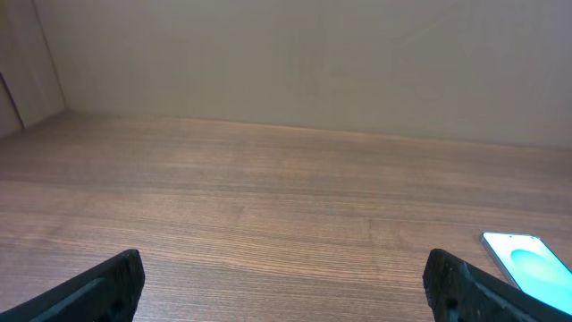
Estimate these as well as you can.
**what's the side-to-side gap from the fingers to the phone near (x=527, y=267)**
26.4 cm right

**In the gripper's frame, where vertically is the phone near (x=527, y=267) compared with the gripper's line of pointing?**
17.0 cm down

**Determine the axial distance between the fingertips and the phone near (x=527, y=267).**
16.1 cm

